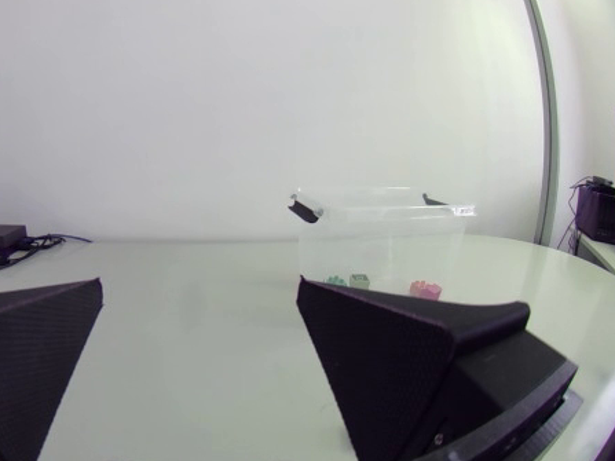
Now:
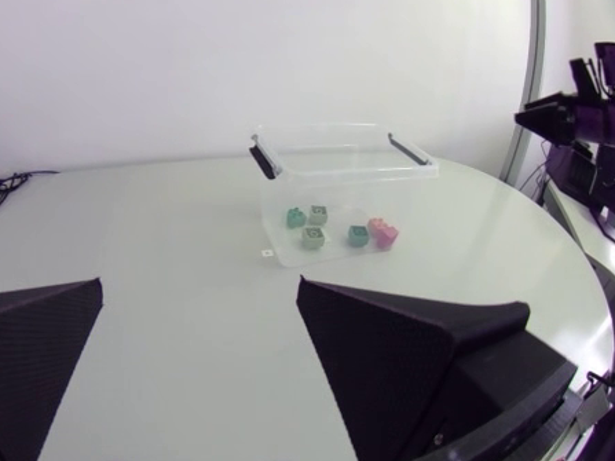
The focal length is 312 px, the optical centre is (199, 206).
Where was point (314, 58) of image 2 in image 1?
[348, 141]
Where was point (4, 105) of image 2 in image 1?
[50, 165]
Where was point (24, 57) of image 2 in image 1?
[75, 121]
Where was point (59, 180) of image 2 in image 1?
[93, 248]
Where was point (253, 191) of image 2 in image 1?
[292, 266]
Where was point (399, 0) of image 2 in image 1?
[421, 78]
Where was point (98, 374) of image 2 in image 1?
[100, 416]
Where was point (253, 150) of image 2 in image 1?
[293, 206]
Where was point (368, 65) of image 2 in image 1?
[398, 146]
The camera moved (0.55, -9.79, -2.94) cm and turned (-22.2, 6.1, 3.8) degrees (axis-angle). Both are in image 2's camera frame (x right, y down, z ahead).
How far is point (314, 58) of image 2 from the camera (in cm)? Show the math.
Same point in image 1: (348, 141)
Lens distortion: too large to triangulate
Estimated depth ~ 69.3 cm
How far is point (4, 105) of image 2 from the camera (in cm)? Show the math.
Same point in image 1: (50, 165)
Lens distortion: too large to triangulate
Estimated depth ~ 67.7 cm
